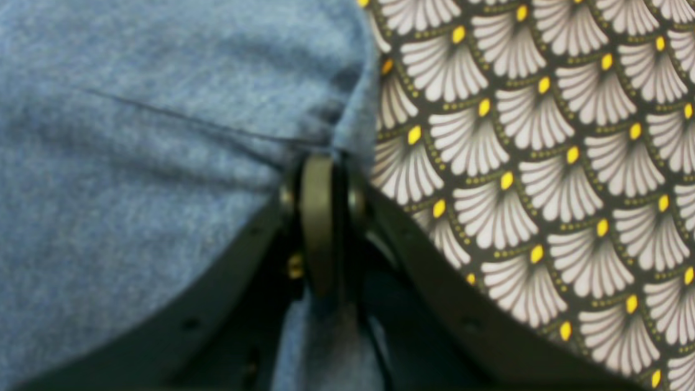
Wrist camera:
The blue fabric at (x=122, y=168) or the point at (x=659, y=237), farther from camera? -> The point at (x=659, y=237)
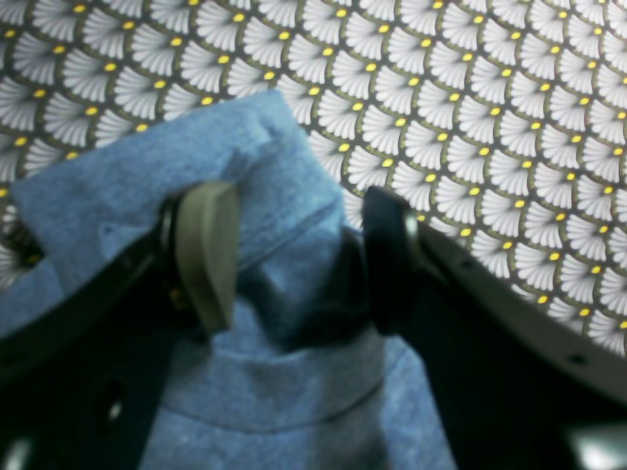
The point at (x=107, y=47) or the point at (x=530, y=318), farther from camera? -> The point at (x=107, y=47)
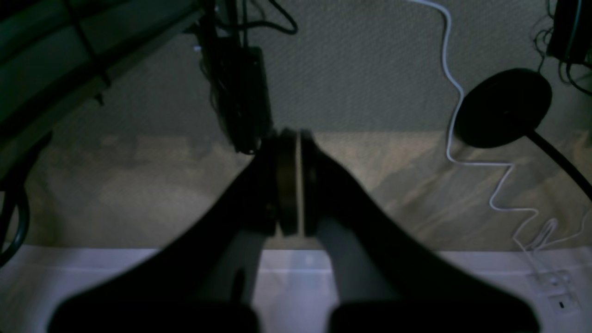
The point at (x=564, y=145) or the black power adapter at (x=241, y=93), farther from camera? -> The point at (x=564, y=145)
